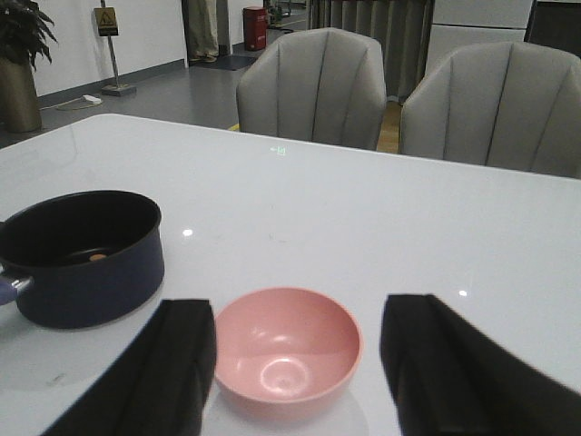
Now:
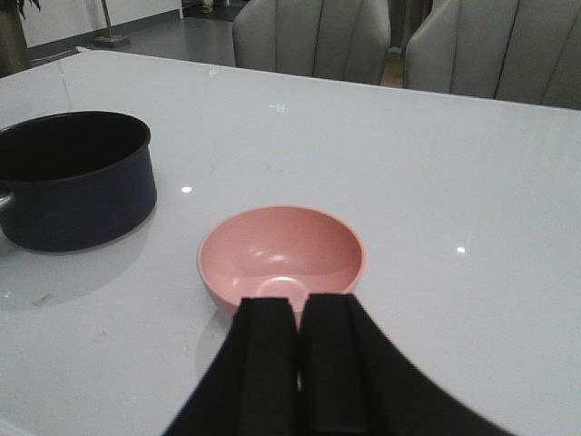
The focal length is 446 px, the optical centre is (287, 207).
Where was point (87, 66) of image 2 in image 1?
[97, 132]
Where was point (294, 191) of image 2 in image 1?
[295, 263]
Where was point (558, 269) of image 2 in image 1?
[547, 348]
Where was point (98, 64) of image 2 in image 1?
[109, 128]
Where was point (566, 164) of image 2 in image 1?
[554, 236]
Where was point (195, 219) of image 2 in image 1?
[201, 293]
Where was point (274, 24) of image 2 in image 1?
[276, 85]
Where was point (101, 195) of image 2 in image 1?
[114, 276]
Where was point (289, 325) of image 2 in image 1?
on the gripper
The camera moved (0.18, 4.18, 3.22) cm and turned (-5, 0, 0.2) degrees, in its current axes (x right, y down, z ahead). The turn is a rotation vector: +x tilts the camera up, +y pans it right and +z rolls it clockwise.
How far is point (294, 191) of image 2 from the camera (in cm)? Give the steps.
Match in image 1: (295, 263)
Lens distortion: small
Corrected for the turn = (295, 263) rotated by (5, 0, -0.2) degrees = (295, 224)
Parallax in y = 224 - 191 = 33 px
Pixels from centre = 224 - 207 = 17 px
Depth = (focal length * move down - pixels from centre * move ahead) / parallax = (446 * 4.18 - 17 * 3.22) / 33 = (1864.28 - 54.74) / 33 = 1809.54 / 33 = 54.8 cm
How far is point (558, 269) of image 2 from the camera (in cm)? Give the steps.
Match in image 1: (547, 348)
Lens distortion: small
Corrected for the turn = (547, 348) rotated by (5, 0, -0.2) degrees = (541, 305)
Parallax in y = 305 - 269 = 36 px
Pixels from centre = 305 - 207 = 98 px
Depth = (focal length * move down - pixels from centre * move ahead) / parallax = (446 * 4.18 - 98 * 3.22) / 36 = (1864.28 - 315.56) / 36 = 1548.72 / 36 = 43.0 cm
